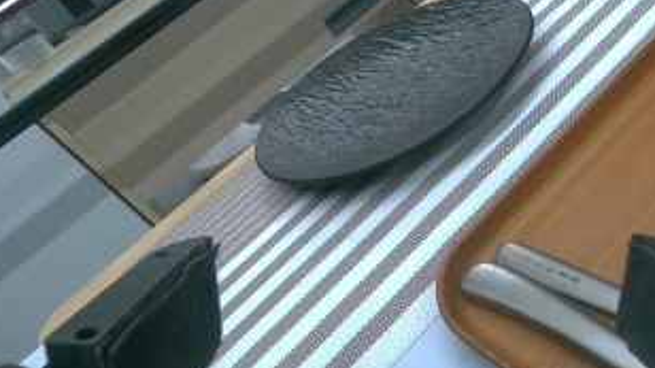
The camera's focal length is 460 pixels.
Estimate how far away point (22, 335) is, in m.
1.23
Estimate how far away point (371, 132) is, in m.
0.30
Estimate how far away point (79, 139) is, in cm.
116.7
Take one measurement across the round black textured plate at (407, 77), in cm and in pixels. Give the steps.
Real size ~ 19.7 cm
Opposite edges: (258, 160), (531, 17)
Apparent size = sqrt((531 - 258)**2 + (160 - 17)**2) = 308 px
